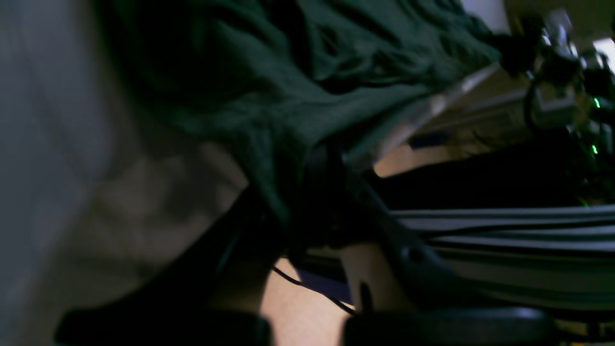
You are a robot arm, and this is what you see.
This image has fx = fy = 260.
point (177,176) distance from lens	13.9 centimetres
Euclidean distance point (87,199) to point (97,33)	7.7 centimetres
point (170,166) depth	13.7 centimetres
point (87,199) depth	11.4 centimetres
